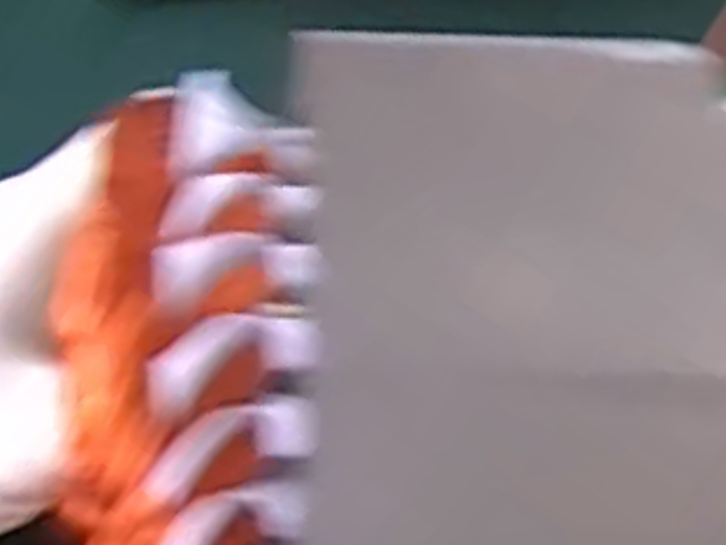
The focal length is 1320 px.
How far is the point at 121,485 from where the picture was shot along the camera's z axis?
21.2 centimetres

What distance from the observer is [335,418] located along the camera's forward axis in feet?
0.703

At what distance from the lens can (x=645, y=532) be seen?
22.5cm

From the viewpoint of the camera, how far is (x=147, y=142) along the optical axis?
230 millimetres

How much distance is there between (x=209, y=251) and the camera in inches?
8.69

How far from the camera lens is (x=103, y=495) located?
0.698 feet
